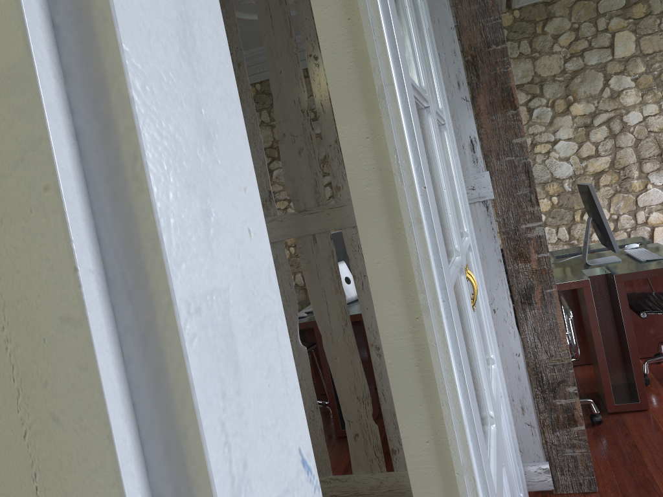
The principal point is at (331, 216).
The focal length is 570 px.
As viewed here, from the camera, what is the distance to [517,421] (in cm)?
245

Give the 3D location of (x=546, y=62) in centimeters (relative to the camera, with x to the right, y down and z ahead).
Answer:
(187, -134, 498)

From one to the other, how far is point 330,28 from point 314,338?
11.9 feet

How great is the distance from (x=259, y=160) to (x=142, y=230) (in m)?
2.52

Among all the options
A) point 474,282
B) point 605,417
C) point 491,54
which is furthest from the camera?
point 605,417

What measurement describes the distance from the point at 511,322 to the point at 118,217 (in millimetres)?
2420

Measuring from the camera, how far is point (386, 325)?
1.00 m

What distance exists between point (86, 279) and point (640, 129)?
17.7 feet

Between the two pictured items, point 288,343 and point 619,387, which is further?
point 619,387

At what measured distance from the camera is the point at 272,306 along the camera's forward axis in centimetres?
28

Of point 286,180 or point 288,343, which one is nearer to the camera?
point 288,343

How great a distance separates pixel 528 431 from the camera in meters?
2.44

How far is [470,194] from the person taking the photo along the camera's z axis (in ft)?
7.98

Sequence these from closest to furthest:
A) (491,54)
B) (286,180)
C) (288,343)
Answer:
(288,343) → (491,54) → (286,180)

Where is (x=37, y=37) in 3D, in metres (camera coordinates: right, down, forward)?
(-0.10, -0.06, 0.20)

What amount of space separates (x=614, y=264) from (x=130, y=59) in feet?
11.6

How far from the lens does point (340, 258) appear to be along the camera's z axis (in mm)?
3944

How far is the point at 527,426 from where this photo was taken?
96.0 inches

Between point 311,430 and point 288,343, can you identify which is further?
point 311,430

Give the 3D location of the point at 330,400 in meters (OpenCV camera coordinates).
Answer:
(-0.01, 1.12, 3.50)

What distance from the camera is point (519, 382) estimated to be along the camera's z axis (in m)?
2.44

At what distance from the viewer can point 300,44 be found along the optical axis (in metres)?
5.45

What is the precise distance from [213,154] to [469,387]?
34.6 inches
